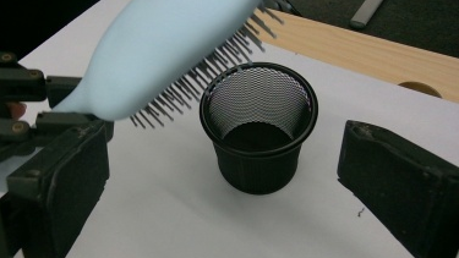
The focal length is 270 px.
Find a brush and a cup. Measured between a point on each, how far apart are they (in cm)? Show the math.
Brush: at (182, 33), depth ~ 11.5 cm
Cup: at (257, 105), depth ~ 27.3 cm
Offset in the image plane ~ 7.2 cm
Depth offset = 27.3 - 11.5 = 15.8 cm
Distance = sqrt(offset in the image plane**2 + depth offset**2) = sqrt(7.2**2 + 15.8**2) = 17.4 cm
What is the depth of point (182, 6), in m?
0.11
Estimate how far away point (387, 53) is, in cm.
35.8
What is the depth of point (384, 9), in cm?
128.4
